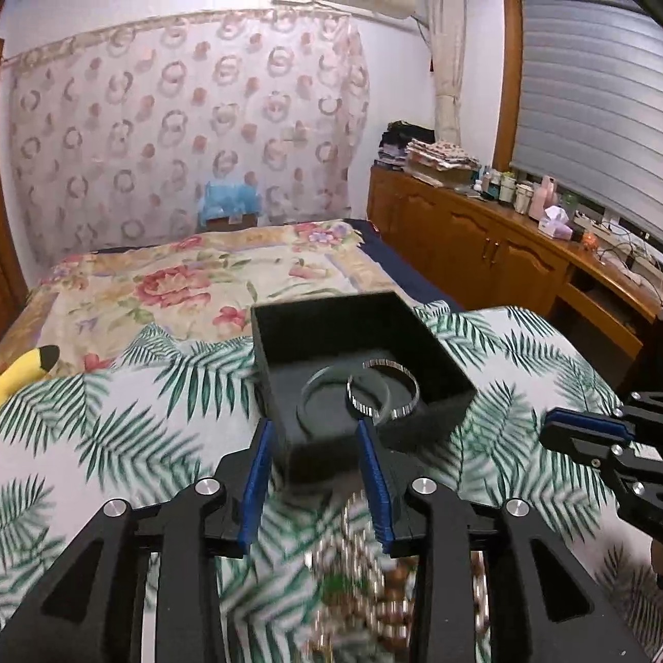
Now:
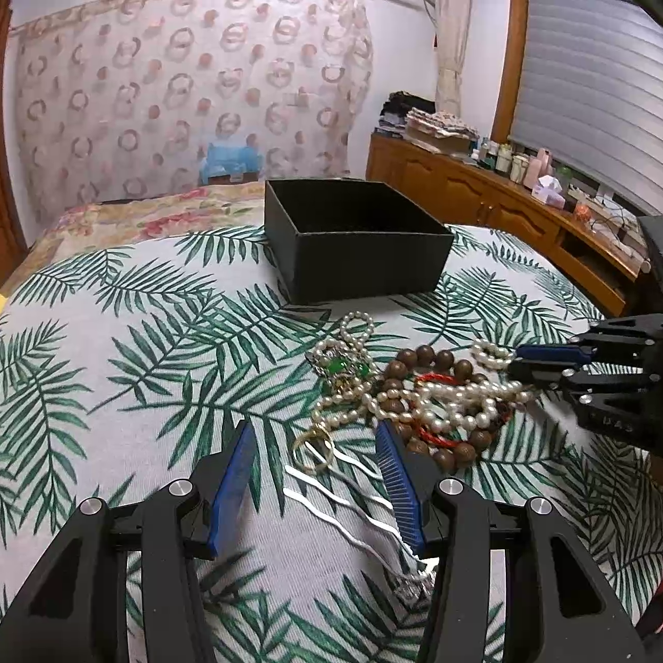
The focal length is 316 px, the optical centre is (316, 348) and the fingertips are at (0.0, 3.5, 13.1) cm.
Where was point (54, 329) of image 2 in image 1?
[42, 491]
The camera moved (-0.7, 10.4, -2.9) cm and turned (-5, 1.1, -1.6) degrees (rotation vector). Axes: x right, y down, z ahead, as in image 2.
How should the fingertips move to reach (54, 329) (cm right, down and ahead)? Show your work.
Match in image 1: (42, 491)
Lens distortion: too large to triangulate
Depth by eye ≈ 18.5 cm
Right of the camera ≈ -20.8 cm
Down from the camera ≈ -1.5 cm
Offset = (right, down, depth) - fingertips = (-20.8, -1.5, 18.5) - (0.0, 3.5, 13.1) = (-20.8, -5.0, 5.4) cm
Would closing now pinch that exact spot? no
